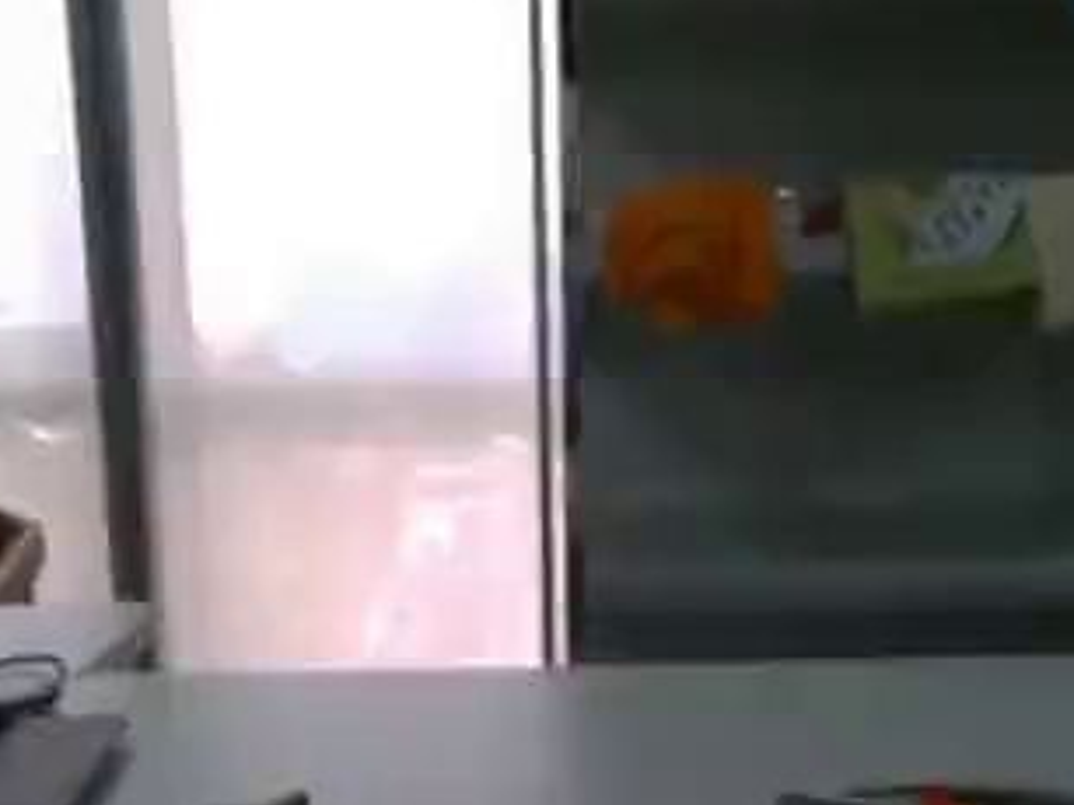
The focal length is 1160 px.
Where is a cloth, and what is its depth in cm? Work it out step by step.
Position in the image: (694, 257)
Edge pixels: (606, 253), (778, 253)
Span in pixels = 778 − 606 = 172 px
Real span ≈ 18.1 cm
Depth = focal length × real span ÷ span in pixels = 1160 × 18.1 ÷ 172 = 122.1 cm
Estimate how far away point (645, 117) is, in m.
1.590
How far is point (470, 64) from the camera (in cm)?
174.9
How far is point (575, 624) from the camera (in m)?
1.189
